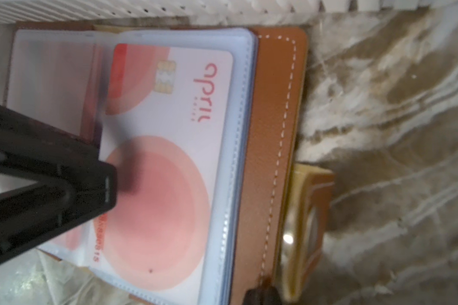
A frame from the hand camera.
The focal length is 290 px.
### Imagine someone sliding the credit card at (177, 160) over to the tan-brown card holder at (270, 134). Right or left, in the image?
right

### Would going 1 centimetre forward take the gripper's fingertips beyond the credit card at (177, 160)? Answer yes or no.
no

